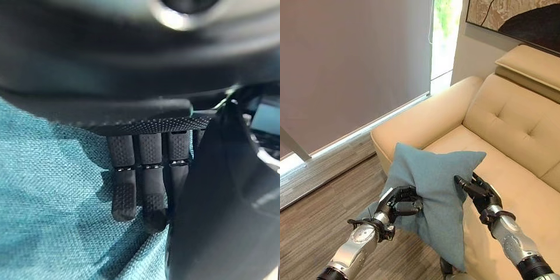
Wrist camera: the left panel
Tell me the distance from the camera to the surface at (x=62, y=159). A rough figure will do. Approx. 112 millimetres
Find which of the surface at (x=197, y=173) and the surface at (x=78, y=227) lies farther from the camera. The surface at (x=78, y=227)
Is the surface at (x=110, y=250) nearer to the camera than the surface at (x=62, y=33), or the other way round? The surface at (x=62, y=33)
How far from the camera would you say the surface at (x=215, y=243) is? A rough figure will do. Approx. 57 millimetres
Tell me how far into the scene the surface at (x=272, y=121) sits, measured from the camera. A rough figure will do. Approx. 48 millimetres
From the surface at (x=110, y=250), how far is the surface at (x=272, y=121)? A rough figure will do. Approx. 108 millimetres
